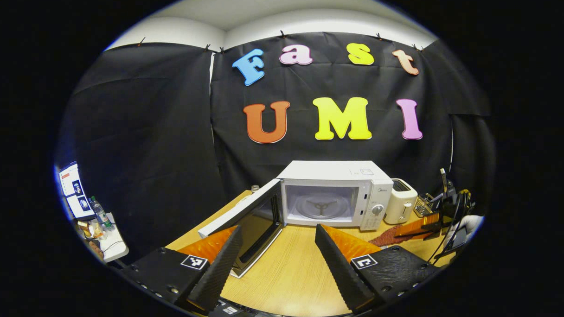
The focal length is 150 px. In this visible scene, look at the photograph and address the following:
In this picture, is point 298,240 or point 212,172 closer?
point 298,240

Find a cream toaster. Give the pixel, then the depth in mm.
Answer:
[401, 200], 403 mm

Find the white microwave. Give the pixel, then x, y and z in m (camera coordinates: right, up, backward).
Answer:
[335, 193], at (0.265, -0.196, -0.685)

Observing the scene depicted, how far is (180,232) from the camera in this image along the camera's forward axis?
2.416 ft

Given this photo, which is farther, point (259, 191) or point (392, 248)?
point (259, 191)

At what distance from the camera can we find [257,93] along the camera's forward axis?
2.938 feet

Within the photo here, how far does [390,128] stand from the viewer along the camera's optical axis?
70.2 centimetres

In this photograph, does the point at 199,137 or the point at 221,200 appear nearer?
the point at 199,137

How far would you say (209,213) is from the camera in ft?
3.103

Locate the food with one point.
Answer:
(387, 236)

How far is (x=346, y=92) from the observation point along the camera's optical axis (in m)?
0.771

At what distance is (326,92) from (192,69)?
37.96 inches

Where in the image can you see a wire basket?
(423, 206)

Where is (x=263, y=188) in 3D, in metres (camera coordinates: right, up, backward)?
(-0.057, -0.104, -0.444)

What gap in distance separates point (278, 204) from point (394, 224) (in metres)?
0.516

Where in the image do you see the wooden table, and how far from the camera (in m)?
(293, 272), 0.310 m

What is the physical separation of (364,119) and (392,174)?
16.95 inches

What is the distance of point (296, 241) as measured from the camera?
460 mm

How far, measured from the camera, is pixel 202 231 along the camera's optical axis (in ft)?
0.737

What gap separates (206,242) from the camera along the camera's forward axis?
9.7 cm

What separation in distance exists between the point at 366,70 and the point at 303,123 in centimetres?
62.1

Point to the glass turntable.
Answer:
(322, 206)

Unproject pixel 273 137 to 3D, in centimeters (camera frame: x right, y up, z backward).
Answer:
(-5.4, 14.7, -92.0)
